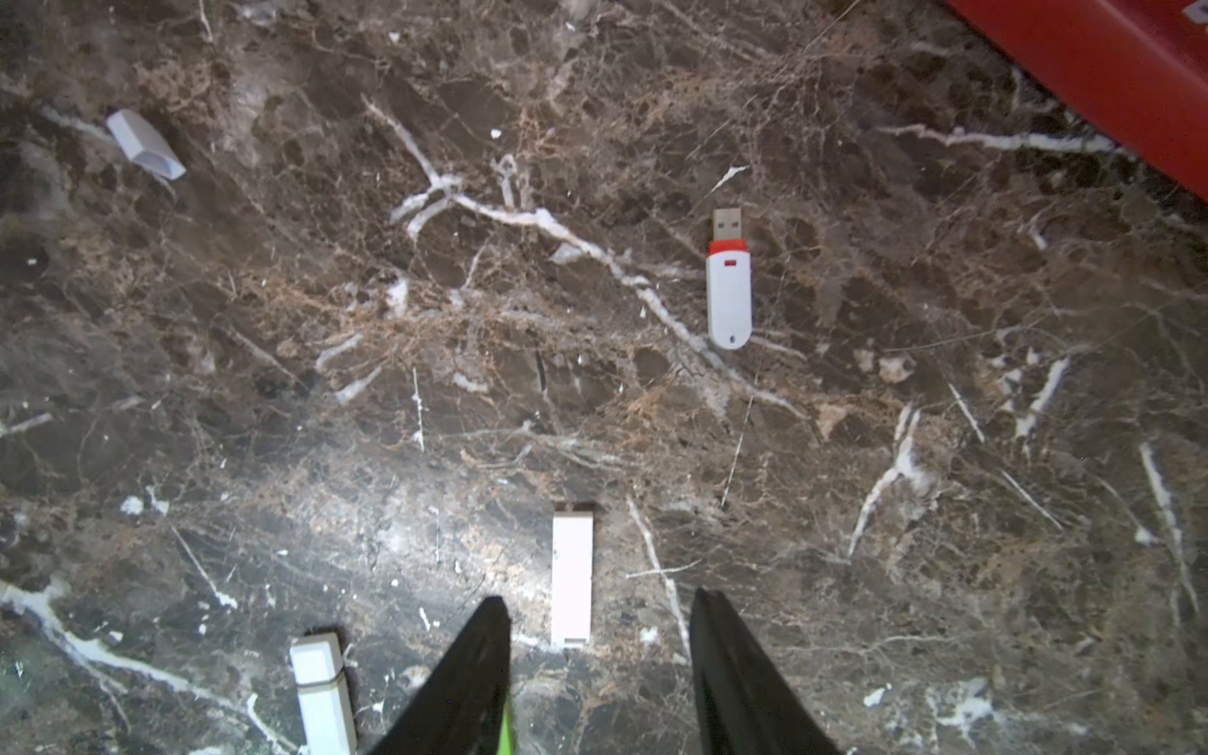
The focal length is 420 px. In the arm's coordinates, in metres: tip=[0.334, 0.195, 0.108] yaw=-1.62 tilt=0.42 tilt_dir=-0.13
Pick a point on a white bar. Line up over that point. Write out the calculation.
White bar: pixel (572, 523)
Spot straight below the gripper: (597, 484)
Gap right in the image ≈ -0.011 m
Gap up in the image ≈ -0.015 m
Image right, in the arm's axes = (cos(yaw), sin(yaw)) = (cos(-1.62), sin(-1.62)) = (-0.049, -0.999)
Image up, in the arm's axes = (-sin(yaw), cos(yaw)) = (0.999, -0.049)
Move = gap right · image right + gap up · image up = -0.011 · (-0.049, -0.999) + (-0.015) · (0.999, -0.049) = (-0.014, 0.012) m
New position = tip + move = (0.334, 0.195) + (-0.014, 0.012) = (0.320, 0.207) m
Distance to move = √((-0.014)² + 0.012²) = 0.018 m
Lined up already (within 0.02 m)? 0.018 < 0.02, so yes
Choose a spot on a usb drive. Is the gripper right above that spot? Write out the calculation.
Usb drive: pixel (727, 265)
Spot straight below the gripper: (597, 484)
Gap right in the image ≈ 0.055 m
Gap up in the image ≈ 0.090 m
Image right, in the arm's axes = (cos(yaw), sin(yaw)) = (cos(-1.62), sin(-1.62)) = (-0.049, -0.999)
Image up, in the arm's axes = (-sin(yaw), cos(yaw)) = (0.999, -0.049)
Move = gap right · image right + gap up · image up = 0.055 · (-0.049, -0.999) + 0.090 · (0.999, -0.049) = (0.087, -0.059) m
New position = tip + move = (0.334, 0.195) + (0.087, -0.059) = (0.421, 0.136) m
Distance to move = √(0.087² + (-0.059)²) = 0.105 m
Lined up (within 0.02 m)? 0.105 ≥ 0.02, so no
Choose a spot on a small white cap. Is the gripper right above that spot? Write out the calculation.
Small white cap: pixel (316, 659)
Spot straight below the gripper: (597, 484)
Gap right in the image ≈ -0.125 m
Gap up in the image ≈ -0.072 m
Image right, in the arm's axes = (cos(yaw), sin(yaw)) = (cos(-1.62), sin(-1.62)) = (-0.049, -0.999)
Image up, in the arm's axes = (-sin(yaw), cos(yaw)) = (0.999, -0.049)
Move = gap right · image right + gap up · image up = -0.125 · (-0.049, -0.999) + (-0.072) · (0.999, -0.049) = (-0.066, 0.128) m
New position = tip + move = (0.334, 0.195) + (-0.066, 0.128) = (0.268, 0.323) m
Distance to move = √((-0.066)² + 0.128²) = 0.144 m
Lined up (within 0.02 m)? 0.144 ≥ 0.02, so no
